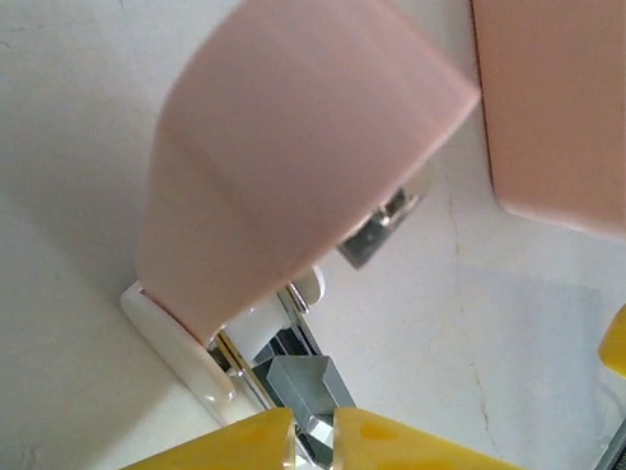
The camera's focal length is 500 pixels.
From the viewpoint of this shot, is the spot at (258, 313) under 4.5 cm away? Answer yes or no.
No
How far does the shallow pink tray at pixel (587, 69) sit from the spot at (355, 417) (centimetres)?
Around 11.1 cm
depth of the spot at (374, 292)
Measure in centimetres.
Around 14.1 cm
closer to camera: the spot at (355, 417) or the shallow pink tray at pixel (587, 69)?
The spot at (355, 417)
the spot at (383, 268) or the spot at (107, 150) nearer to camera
The spot at (107, 150)
